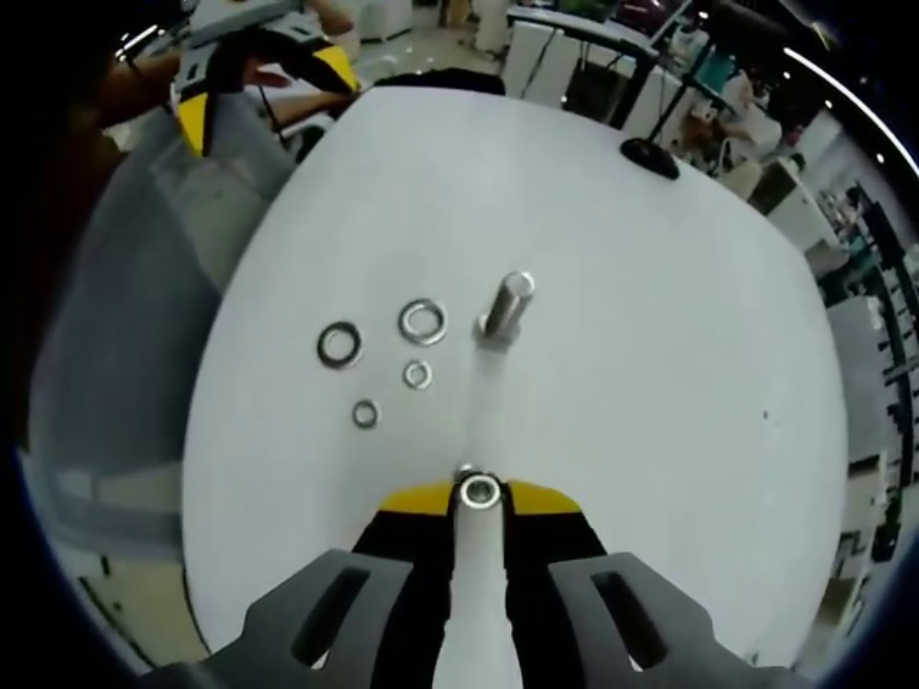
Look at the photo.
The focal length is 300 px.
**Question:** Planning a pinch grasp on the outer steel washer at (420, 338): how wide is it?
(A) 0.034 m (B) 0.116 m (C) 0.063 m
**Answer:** A

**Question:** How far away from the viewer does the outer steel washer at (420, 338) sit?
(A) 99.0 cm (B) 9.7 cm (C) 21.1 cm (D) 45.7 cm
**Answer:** C

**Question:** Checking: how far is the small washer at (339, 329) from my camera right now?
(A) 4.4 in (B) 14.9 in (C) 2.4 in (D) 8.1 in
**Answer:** D

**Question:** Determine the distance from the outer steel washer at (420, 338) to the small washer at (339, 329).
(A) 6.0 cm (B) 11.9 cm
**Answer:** A

